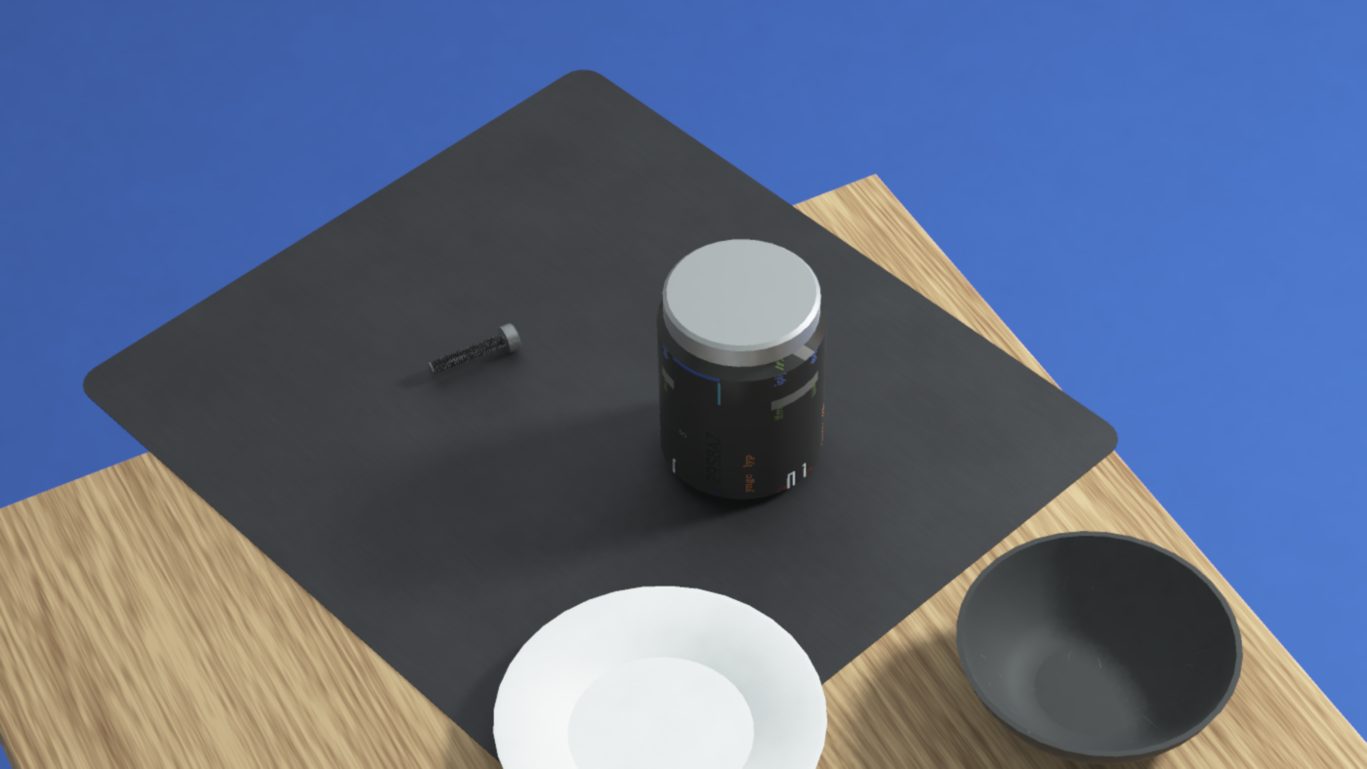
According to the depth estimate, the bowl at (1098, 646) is 1.41 metres from the camera.
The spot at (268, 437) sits 1.51 metres from the camera.
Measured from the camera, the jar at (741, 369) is 1.41 metres away.
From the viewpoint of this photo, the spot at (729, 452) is 1.45 metres away.
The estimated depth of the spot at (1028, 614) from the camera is 1.41 metres.
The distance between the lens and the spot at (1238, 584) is 2.21 metres.
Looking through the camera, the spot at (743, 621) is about 1.41 metres away.
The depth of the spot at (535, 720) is 1.37 metres.
